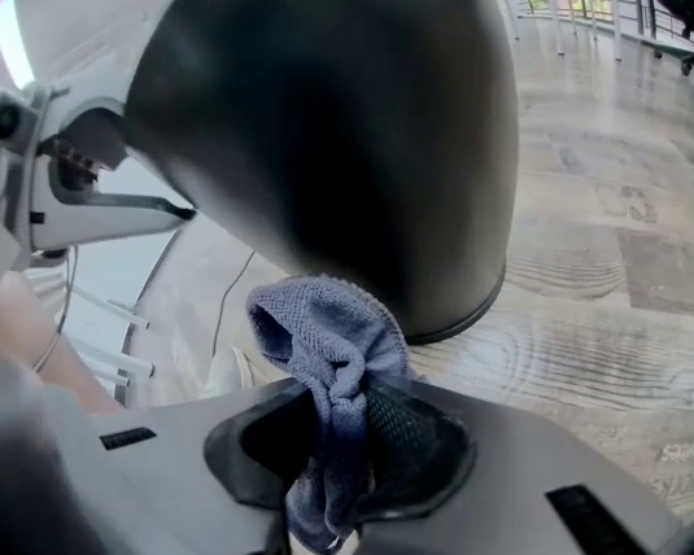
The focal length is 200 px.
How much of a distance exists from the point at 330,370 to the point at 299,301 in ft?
0.119

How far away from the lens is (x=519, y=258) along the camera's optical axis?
0.570 feet

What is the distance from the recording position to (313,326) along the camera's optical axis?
87 millimetres

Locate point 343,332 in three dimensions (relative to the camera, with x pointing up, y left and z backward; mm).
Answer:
(-27, 2, -95)

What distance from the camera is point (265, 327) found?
9.6 cm

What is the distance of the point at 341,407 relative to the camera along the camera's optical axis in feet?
0.283

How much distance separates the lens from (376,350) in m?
0.100

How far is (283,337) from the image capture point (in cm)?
9.8

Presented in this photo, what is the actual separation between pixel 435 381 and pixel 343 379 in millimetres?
128

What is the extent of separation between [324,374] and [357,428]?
3.5cm

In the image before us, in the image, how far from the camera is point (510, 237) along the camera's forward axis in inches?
7.40

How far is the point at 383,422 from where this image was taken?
0.079 metres

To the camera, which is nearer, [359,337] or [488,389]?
[359,337]

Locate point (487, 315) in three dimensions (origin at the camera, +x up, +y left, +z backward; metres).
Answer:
(-0.038, -0.139, -0.170)

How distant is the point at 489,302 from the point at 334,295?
6.46 inches

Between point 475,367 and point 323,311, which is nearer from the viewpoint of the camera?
point 323,311

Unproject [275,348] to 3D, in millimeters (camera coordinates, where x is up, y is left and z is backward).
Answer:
(-38, 38, -99)

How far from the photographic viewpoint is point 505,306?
164mm
